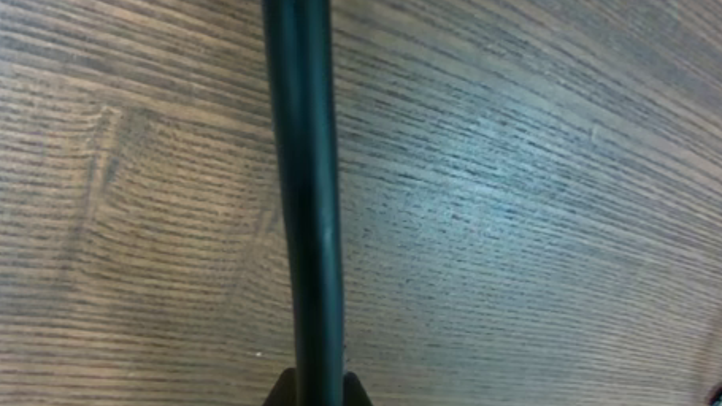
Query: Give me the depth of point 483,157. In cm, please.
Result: 13.4 cm
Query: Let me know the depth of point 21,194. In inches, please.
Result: 3.6 in
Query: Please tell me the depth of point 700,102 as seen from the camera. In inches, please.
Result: 6.2 in
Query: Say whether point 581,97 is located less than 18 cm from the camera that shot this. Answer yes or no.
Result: yes
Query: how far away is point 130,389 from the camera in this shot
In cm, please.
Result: 11.9 cm
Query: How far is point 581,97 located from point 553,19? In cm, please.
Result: 2.4 cm
